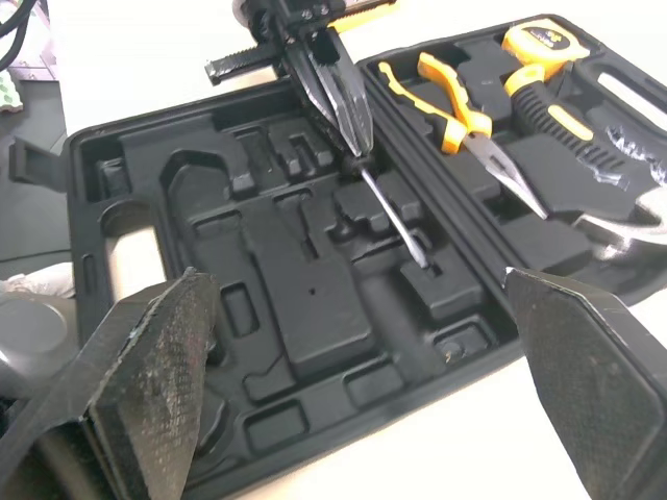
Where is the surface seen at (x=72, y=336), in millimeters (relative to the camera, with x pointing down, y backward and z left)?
(77, -358, 231)

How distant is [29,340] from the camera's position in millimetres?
323

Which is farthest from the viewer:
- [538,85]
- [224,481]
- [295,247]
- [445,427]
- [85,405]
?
[538,85]

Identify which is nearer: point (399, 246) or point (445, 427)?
point (445, 427)

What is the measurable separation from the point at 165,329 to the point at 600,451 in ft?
0.241

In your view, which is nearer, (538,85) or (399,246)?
(399,246)

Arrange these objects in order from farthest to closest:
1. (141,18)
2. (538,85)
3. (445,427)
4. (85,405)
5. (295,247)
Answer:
(141,18) > (538,85) > (295,247) > (445,427) > (85,405)

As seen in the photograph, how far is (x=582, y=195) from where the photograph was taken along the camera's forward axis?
0.222m

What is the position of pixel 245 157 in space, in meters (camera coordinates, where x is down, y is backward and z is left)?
(-0.056, -0.250, 0.054)

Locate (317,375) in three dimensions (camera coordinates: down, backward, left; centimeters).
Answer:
(5.6, -18.1, 0.7)

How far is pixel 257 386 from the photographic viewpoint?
177 mm

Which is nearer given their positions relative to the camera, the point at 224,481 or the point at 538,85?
the point at 224,481

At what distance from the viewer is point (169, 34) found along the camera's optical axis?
1.223 feet

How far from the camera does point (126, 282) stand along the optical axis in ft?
0.710

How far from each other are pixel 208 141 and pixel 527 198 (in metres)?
0.193

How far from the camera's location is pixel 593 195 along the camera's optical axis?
222mm

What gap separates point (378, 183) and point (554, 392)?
171 millimetres

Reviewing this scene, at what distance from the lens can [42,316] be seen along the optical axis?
34.4cm

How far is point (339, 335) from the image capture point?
0.603 feet

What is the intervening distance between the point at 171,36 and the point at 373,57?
20.1cm

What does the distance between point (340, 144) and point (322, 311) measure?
0.107m

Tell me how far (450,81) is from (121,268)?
9.40 inches

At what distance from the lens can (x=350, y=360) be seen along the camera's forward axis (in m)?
0.184
